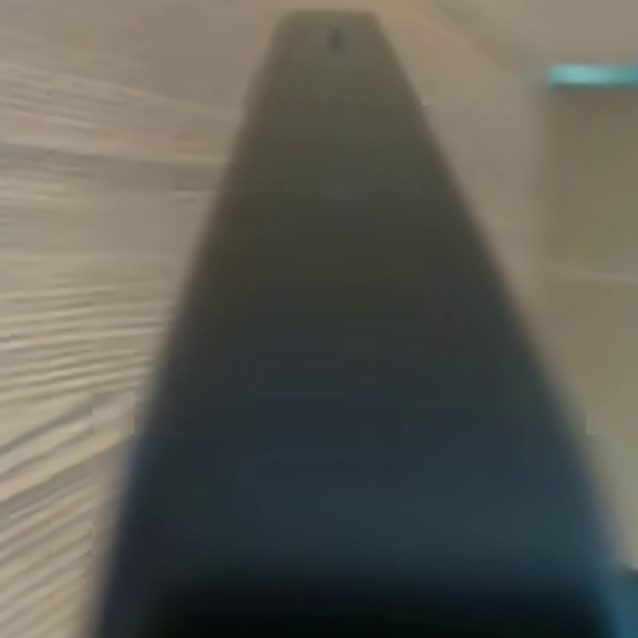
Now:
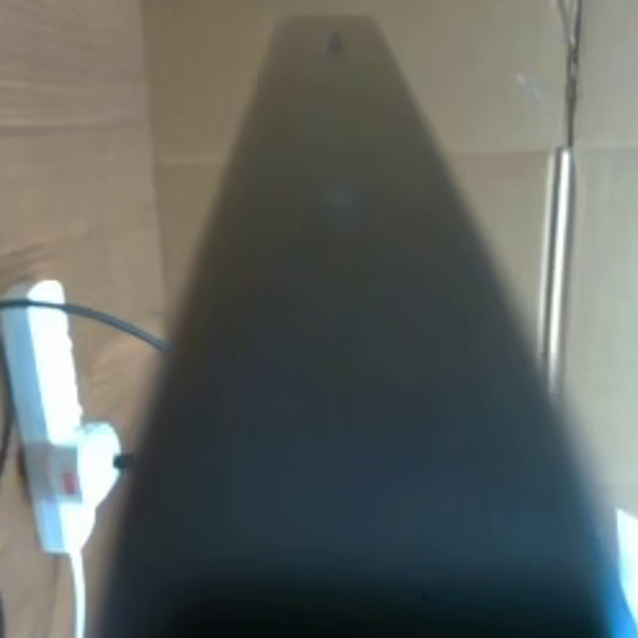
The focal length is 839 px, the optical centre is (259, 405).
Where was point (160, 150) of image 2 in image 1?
[539, 262]
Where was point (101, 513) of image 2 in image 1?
hidden
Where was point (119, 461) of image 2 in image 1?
hidden
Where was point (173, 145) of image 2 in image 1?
[553, 258]
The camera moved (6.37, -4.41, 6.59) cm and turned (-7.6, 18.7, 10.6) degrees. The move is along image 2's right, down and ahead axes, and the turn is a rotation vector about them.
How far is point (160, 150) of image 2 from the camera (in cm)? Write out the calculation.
Same point in image 1: (539, 262)
Lens distortion: small
With the camera's turn undone = (539, 262) rotated by (7.6, -18.7, -10.6) degrees = (221, 130)
Shift in x = 221 - 160 = 61 px
Pixels from centre = 221 - 259 = -38 px
Depth = (focal length × move right - pixels from centre × move ahead) / shift = (839 × 6.37 - (-38) × 6.59) / 61 = (5344.43 - (-250.42)) / 61 = 5594.85 / 61 = 91.7 cm
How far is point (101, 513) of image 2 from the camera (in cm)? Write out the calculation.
Same point in image 1: hidden, so can't triangulate
Depth by eye ≈ 75.9 cm
